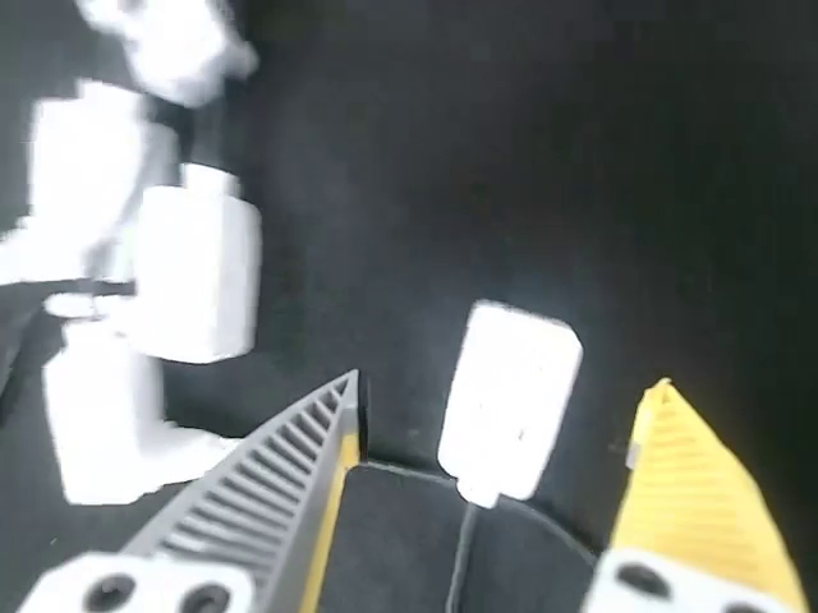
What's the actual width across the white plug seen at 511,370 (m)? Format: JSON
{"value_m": 0.035}
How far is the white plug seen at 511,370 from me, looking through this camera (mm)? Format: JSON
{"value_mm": 177}
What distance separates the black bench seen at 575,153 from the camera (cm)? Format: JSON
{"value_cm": 17.0}
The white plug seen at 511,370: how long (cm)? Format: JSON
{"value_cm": 6.3}
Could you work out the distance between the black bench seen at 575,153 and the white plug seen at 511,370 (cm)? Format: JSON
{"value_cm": 6.7}
